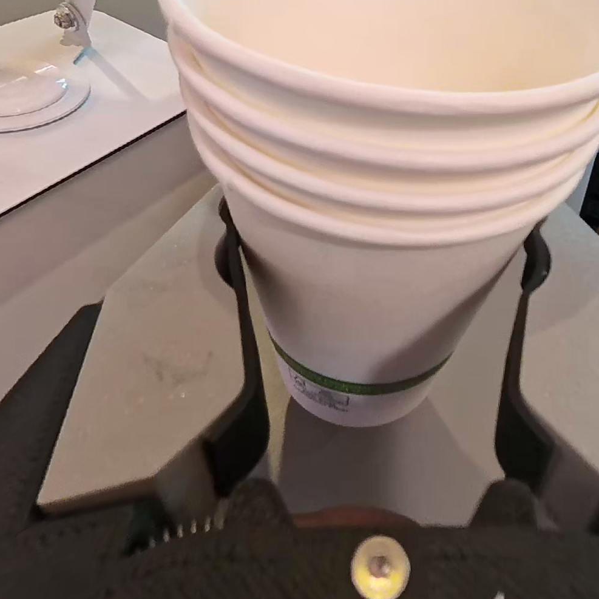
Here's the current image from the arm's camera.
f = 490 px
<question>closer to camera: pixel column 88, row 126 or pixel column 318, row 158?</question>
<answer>Pixel column 318, row 158</answer>
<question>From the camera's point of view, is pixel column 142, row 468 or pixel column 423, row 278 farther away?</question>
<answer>Pixel column 423, row 278</answer>
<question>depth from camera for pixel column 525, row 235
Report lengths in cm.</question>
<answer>About 9.4cm</answer>
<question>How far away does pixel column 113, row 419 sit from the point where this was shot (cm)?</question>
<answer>About 7.8cm</answer>
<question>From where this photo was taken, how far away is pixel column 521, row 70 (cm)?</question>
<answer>About 10.6cm</answer>
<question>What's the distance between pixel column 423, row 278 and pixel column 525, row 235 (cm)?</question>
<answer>About 2.4cm</answer>
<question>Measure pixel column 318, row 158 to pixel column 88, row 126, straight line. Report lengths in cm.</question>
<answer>About 28.9cm</answer>
